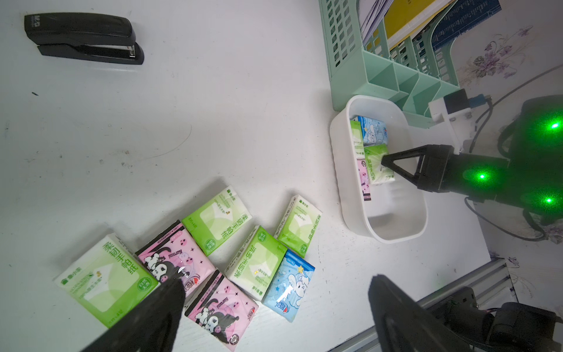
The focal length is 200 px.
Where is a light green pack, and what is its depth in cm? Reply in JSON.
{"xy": [221, 216], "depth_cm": 25.6}
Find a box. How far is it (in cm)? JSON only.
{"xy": [251, 269], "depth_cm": 25.6}
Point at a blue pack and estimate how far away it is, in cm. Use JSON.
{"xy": [284, 295], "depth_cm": 26.7}
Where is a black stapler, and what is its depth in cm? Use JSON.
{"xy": [94, 37], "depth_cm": 23.3}
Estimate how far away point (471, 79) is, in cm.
62.3
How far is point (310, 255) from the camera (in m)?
0.325
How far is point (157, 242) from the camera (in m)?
0.225
